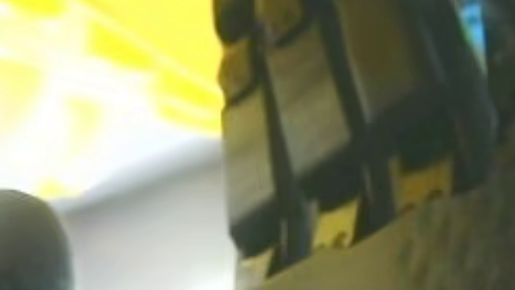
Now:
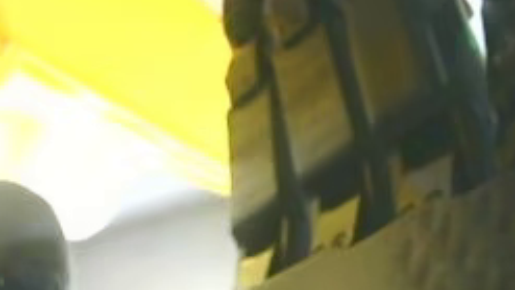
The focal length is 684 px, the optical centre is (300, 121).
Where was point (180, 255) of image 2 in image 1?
[173, 220]
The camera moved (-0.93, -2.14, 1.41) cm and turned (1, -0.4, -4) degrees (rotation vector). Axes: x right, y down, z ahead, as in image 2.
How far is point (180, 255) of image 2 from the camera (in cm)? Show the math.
In image 1: (173, 220)
Lens distortion: small
Corrected for the turn = (173, 220) rotated by (-1, 0.4, 4) degrees = (171, 223)
Parallax in y = 223 - 255 = -32 px
Pixels from centre = 223 - 121 = 102 px
Depth = (focal length * move down - pixels from centre * move ahead) / parallax = (684 * (-2.14) - 102 * 1.41) / (-32) = (-1463.76 - 143.82) / (-32) = -1607.58 / (-32) = 50.2 cm
